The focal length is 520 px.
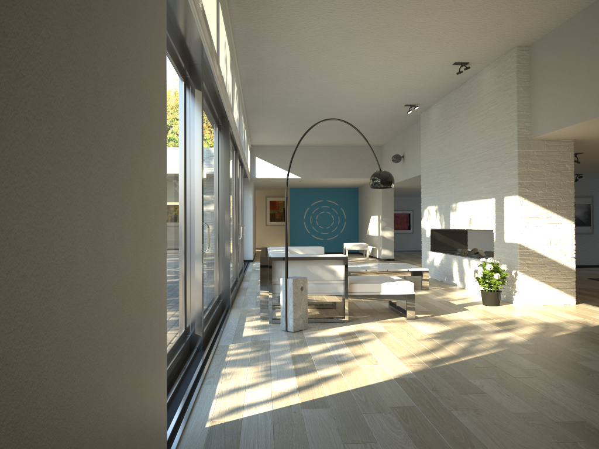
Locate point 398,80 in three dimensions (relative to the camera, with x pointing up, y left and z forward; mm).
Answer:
(1997, -1431, 7531)

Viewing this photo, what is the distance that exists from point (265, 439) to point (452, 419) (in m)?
0.93

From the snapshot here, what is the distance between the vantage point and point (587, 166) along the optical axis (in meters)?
9.09

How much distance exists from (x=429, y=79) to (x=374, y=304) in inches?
136

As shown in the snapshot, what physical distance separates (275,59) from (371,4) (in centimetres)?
188

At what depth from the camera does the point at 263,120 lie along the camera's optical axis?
10373 millimetres

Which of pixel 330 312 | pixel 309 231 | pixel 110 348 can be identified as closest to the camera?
pixel 110 348

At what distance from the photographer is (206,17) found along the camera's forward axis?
3.34 meters

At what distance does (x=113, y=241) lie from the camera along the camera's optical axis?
1.35m

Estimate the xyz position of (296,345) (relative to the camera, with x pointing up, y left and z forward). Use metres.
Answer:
(-1.01, 0.03, 4.09)

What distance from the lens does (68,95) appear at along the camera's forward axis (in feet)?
3.41

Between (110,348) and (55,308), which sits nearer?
(55,308)

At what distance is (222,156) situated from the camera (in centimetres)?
589

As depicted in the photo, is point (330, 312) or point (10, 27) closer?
point (10, 27)

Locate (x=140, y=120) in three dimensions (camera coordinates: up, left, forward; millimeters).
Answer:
(307, 503, 1637)

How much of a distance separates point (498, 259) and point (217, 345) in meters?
3.57

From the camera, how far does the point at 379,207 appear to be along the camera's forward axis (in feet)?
46.0

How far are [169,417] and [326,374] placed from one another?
107 cm

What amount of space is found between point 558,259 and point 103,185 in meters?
6.00

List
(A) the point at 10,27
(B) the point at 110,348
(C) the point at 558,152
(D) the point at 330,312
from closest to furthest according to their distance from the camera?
(A) the point at 10,27, (B) the point at 110,348, (D) the point at 330,312, (C) the point at 558,152

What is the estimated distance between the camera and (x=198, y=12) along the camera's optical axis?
292cm

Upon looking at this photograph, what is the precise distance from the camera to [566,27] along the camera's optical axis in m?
5.36

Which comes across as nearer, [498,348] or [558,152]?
[498,348]
